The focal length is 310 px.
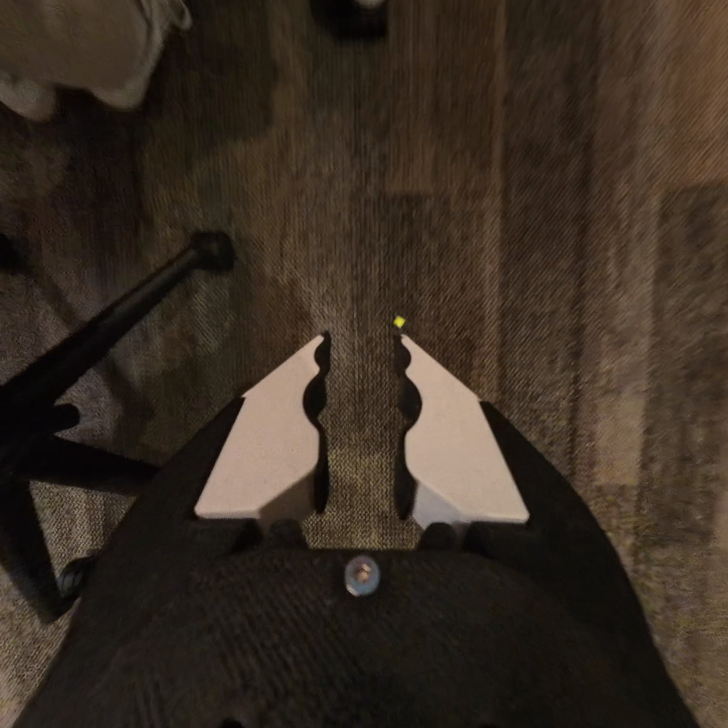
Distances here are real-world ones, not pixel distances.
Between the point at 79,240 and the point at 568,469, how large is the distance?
36.92 inches

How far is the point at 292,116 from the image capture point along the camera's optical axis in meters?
0.493

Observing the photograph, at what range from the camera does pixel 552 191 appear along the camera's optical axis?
496 millimetres

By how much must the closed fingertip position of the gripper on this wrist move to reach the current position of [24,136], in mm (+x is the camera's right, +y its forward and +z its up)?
(-556, 348, 358)

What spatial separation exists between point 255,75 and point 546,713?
70.6 centimetres

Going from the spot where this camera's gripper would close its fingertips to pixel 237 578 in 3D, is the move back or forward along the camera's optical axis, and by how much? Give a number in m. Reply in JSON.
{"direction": "back", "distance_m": 0.103}

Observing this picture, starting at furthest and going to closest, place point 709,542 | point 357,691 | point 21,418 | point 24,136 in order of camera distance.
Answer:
point 709,542
point 24,136
point 21,418
point 357,691

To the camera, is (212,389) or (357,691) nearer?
(357,691)

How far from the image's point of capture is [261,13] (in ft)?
1.576

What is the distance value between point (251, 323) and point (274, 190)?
22.3 centimetres

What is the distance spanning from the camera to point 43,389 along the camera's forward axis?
1.250ft

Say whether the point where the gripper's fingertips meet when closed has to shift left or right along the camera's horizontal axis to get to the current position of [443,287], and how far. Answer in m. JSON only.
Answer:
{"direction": "right", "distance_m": 0.133}

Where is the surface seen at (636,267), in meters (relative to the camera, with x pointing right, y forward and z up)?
(0.455, 0.510, 0.162)

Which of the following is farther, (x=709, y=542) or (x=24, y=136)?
(x=709, y=542)

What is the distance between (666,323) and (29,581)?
1066 millimetres

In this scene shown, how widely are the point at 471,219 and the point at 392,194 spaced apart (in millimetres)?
136

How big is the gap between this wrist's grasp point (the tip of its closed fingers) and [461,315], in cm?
40.3

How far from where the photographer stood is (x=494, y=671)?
0.133 feet

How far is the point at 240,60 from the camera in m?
0.488

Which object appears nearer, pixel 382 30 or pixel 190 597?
pixel 190 597

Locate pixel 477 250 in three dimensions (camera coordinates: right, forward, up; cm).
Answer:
(18.8, 50.6, 18.9)

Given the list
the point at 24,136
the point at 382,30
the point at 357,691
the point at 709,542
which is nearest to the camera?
the point at 357,691

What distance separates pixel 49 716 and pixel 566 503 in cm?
8.9

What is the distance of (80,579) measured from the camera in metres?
0.558

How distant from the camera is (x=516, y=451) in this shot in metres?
0.077

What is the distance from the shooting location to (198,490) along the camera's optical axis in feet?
0.220

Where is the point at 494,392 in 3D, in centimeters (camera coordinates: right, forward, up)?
(22.5, 52.5, -4.9)
